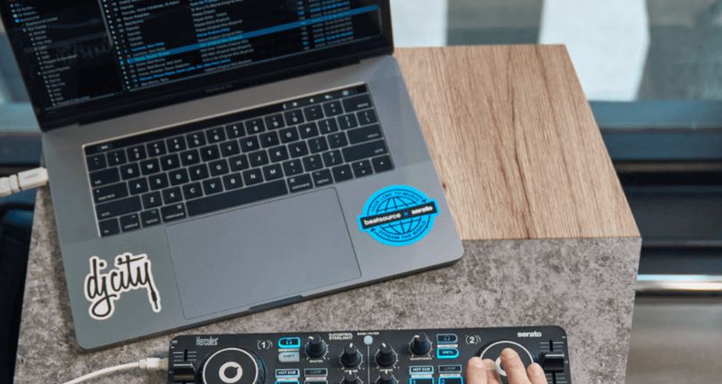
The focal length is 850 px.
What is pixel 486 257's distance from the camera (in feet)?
3.07

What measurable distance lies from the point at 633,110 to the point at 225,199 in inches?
42.9

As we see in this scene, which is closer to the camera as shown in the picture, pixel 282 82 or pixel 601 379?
pixel 601 379

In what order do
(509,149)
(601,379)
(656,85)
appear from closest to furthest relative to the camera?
1. (601,379)
2. (509,149)
3. (656,85)

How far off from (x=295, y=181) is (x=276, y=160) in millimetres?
34

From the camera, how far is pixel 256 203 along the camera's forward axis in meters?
0.96

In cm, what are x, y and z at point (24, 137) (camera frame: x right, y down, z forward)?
(-69, -11, 180)

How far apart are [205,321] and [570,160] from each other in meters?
0.46

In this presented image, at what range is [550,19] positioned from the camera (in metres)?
1.82

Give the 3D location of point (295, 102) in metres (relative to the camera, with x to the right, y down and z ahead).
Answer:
(-0.08, -0.11, 1.01)

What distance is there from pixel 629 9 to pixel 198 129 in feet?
3.75

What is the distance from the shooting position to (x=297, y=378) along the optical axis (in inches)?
33.3

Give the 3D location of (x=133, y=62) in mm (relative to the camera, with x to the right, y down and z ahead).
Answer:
(-256, -146, 981)

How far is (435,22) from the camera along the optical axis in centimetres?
182

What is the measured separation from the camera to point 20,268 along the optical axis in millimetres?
1225

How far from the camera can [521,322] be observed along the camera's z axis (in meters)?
0.89

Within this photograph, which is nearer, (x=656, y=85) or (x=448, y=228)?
(x=448, y=228)

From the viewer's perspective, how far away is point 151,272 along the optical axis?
3.03 feet

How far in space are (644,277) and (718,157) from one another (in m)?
0.30

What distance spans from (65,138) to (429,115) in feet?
1.40

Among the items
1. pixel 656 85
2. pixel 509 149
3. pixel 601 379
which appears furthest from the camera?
pixel 656 85

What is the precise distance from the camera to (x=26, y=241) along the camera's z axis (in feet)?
3.98
